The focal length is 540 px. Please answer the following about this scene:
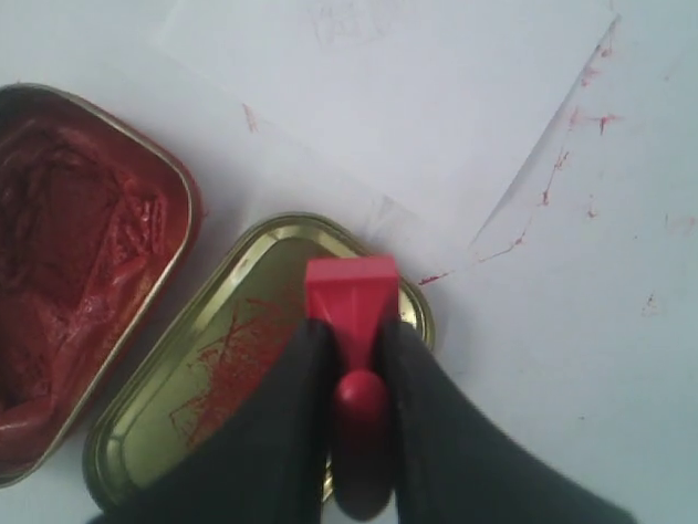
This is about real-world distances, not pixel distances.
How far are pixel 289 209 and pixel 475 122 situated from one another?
83 mm

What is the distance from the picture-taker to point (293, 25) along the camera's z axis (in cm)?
21.0

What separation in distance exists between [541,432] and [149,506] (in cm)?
19.7

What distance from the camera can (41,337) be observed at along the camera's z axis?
199mm

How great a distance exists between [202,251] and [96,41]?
88 millimetres

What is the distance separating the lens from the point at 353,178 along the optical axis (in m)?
0.21

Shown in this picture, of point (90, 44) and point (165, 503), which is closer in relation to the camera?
point (165, 503)

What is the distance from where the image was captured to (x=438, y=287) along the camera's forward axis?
0.22 m

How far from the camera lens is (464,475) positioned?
0.218 feet

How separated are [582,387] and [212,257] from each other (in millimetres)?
158

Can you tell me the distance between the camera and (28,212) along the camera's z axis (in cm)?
19.8

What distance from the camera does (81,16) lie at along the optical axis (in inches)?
7.99

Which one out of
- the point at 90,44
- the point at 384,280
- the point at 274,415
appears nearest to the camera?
the point at 274,415

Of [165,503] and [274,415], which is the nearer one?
[165,503]

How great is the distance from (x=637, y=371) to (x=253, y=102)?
19.1 cm

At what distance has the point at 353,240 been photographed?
0.689 feet

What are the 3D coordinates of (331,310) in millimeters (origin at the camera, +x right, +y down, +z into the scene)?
(-4, 11, 121)

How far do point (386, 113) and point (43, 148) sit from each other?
0.13 meters

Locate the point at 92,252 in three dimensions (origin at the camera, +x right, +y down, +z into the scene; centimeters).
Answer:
(-9.4, -0.4, 20.2)

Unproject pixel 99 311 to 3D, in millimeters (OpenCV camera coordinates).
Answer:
(-89, 17, 197)

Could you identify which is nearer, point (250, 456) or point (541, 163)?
point (250, 456)

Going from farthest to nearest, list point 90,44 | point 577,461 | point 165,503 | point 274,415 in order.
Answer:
point 577,461
point 90,44
point 274,415
point 165,503

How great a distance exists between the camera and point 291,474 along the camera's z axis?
0.07 m
